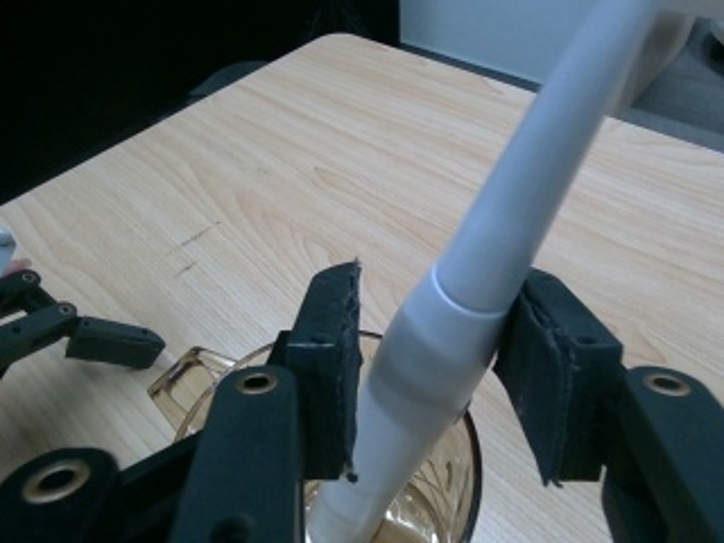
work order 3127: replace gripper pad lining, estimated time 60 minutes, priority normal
Hey, which is nearer the camera, the surface at (x=82, y=69) or the mug @ (x=193, y=383)? Tell me briefly. -> Going with the mug @ (x=193, y=383).
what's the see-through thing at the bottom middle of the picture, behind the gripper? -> it's an amber-tinted glass mug with a handle.
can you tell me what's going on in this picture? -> a black robot gripper is positioned around a pale stick-like object that's standing in a clear amber glass mug on a light wooden table.
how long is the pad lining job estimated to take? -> 60 minutes
Is the surface at (x=682, y=96) set back farther from the camera than the surface at (x=498, y=521)? Reply YES or NO. -> YES
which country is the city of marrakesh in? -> marrakesh is in morocco.
